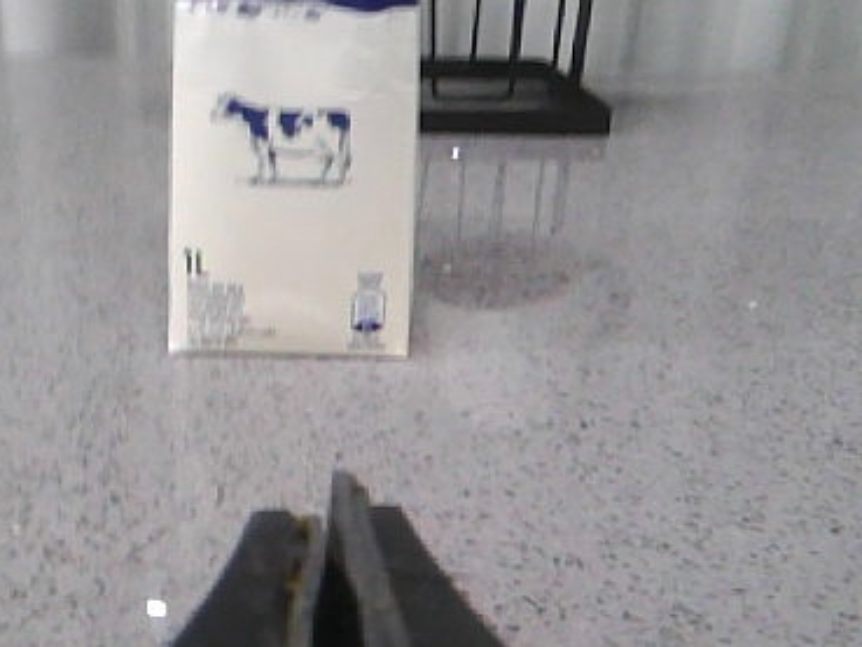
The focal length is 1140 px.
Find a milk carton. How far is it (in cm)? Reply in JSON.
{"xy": [297, 3], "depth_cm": 30.0}
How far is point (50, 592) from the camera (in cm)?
24.9
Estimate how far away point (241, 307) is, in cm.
34.4
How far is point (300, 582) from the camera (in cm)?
10.0
